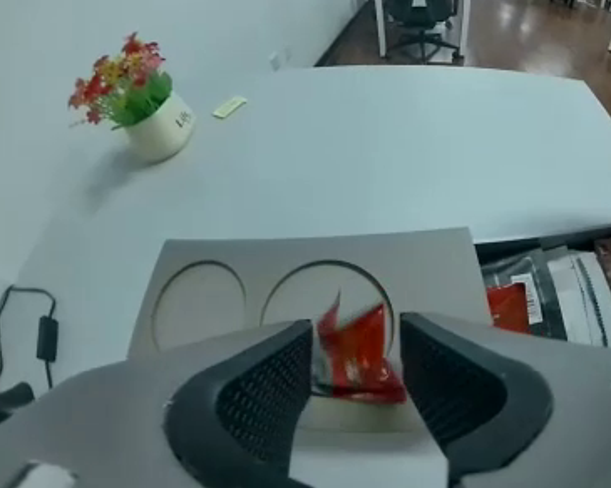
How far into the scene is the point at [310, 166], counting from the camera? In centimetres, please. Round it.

approx. 30 centimetres

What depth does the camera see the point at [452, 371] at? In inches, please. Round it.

approx. 3 inches

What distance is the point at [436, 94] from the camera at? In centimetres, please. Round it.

approx. 30 centimetres

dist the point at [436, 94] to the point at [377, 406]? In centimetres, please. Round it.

approx. 39 centimetres

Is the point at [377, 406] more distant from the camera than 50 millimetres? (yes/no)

yes

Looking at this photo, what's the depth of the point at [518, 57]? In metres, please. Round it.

approx. 1.32 metres

